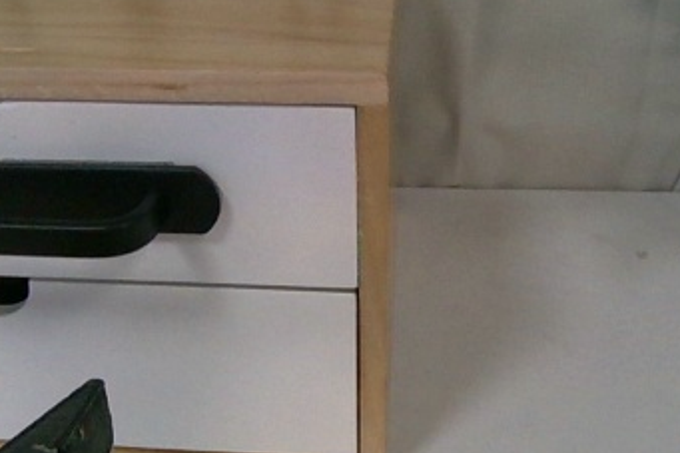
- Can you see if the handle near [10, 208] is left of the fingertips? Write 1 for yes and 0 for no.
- 1
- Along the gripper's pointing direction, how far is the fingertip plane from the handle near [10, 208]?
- 7.2 inches
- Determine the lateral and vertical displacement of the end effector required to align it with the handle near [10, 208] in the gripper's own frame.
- left by 5.4 inches, then down by 2.9 inches
